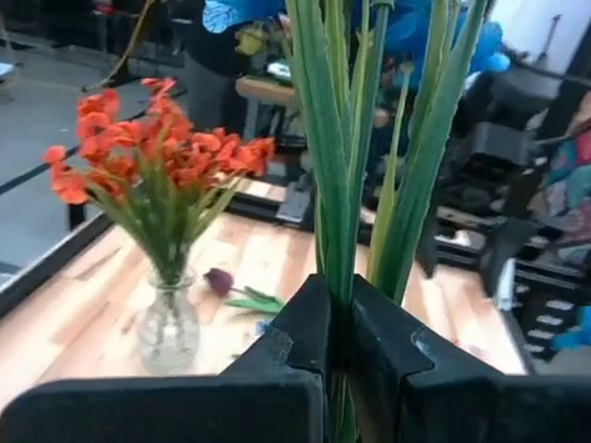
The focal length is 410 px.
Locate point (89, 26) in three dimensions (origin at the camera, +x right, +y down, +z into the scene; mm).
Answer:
(-2436, -2303, 4783)

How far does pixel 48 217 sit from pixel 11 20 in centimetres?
406.8

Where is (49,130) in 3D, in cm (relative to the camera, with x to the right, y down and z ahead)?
(-192.1, -71.2, 315.9)

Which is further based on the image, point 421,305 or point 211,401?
point 421,305

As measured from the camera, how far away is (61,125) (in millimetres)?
3302

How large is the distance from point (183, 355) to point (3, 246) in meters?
1.91

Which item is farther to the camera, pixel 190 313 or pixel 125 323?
pixel 125 323

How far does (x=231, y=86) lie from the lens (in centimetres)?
212.0

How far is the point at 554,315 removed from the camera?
0.85 metres

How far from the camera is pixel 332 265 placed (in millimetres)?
101

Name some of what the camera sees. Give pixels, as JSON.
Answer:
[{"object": "clear vase", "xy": [169, 327]}]

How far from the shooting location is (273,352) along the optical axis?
6.5 cm

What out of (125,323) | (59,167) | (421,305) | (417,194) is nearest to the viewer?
(417,194)

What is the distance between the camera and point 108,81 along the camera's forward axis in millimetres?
4408

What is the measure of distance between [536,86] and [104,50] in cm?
535.7

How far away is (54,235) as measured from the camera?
6.780 ft

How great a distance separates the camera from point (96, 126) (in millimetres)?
334

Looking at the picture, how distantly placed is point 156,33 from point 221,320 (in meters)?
4.54
